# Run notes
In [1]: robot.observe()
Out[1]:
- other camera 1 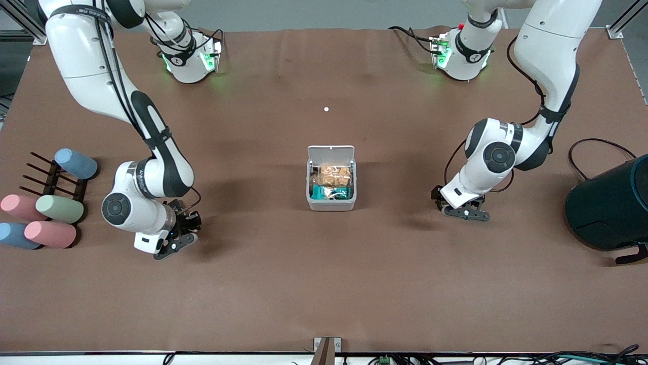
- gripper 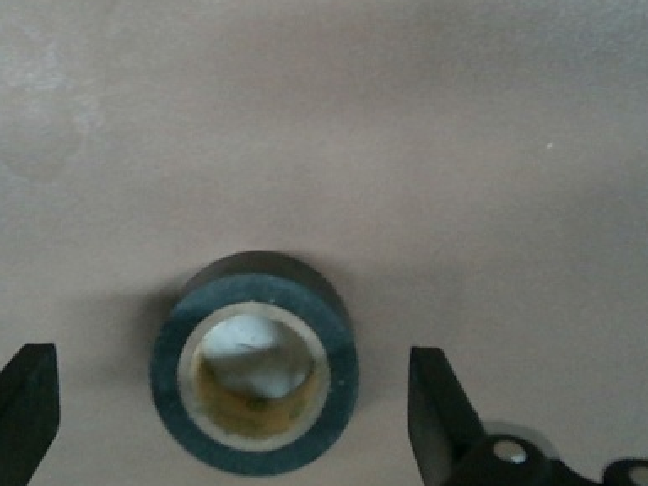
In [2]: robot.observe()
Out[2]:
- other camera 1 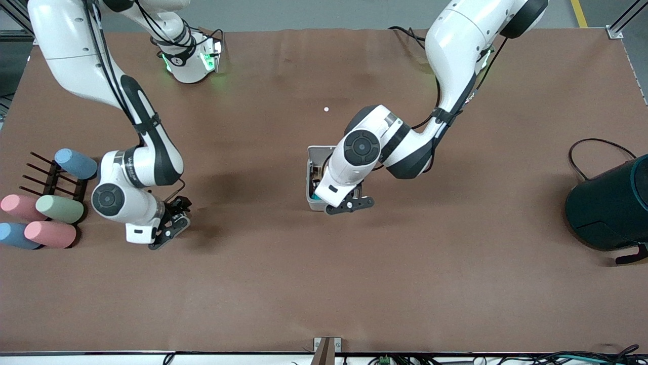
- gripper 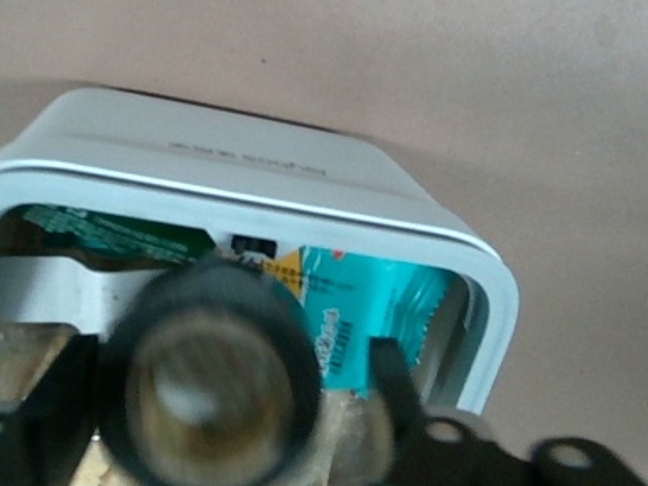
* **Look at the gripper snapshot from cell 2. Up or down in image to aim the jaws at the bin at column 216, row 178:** up
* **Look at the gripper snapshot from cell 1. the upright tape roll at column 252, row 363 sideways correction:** 0.4 centimeters right
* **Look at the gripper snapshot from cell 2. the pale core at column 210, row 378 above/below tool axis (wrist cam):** 1.2 centimeters up
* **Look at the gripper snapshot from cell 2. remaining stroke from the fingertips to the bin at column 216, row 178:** 1.0 centimeters
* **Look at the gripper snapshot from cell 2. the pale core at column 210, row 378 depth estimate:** 14.5 centimeters
